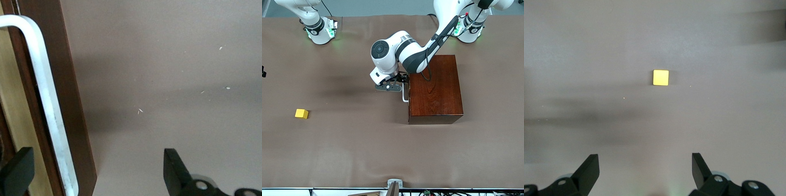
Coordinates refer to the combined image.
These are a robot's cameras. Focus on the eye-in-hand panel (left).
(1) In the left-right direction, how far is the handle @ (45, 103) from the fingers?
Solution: 1.5 inches to the left
